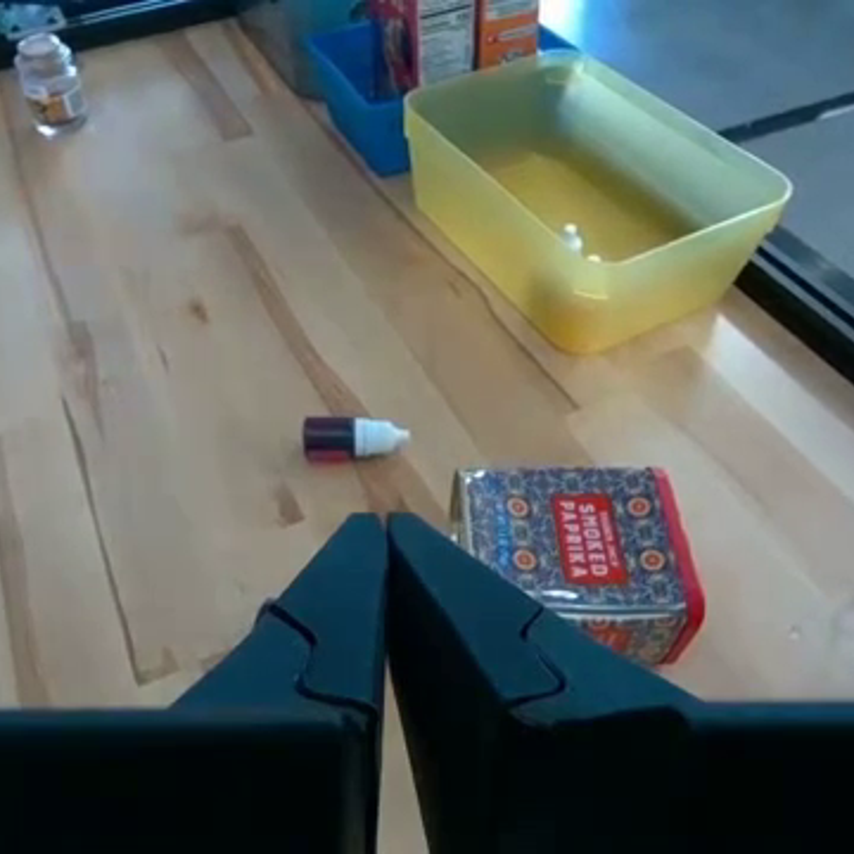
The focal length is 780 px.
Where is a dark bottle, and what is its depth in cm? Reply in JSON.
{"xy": [352, 437], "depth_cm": 35.2}
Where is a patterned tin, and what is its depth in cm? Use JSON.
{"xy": [577, 553], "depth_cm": 27.5}
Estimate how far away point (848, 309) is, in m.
0.388
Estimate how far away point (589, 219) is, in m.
0.467
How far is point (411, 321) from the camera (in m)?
0.421
